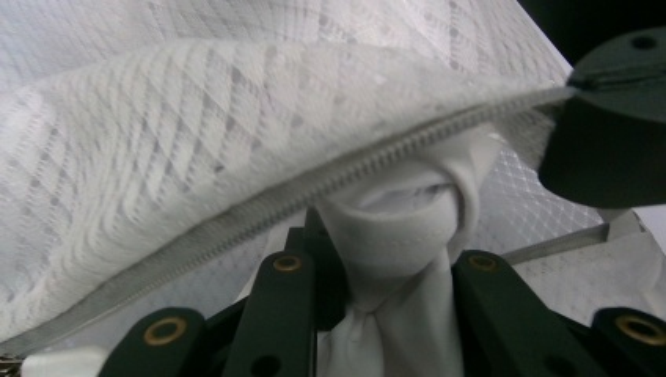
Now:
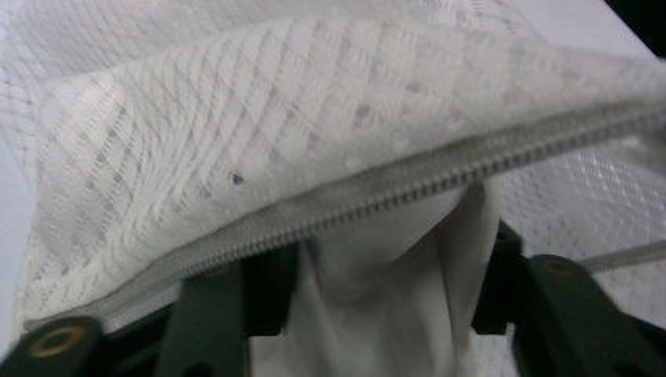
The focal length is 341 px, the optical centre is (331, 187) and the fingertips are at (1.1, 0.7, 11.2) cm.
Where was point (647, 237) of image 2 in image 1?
[557, 230]
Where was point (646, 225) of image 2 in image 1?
[558, 217]
